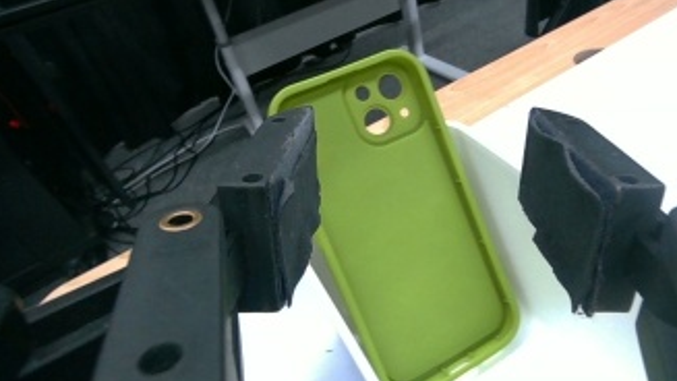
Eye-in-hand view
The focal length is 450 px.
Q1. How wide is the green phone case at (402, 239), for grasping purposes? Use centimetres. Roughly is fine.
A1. 7 centimetres

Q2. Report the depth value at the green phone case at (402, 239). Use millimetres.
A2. The camera is 215 millimetres from the green phone case at (402, 239).

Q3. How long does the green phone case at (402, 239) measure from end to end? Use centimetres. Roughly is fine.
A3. About 15 centimetres.

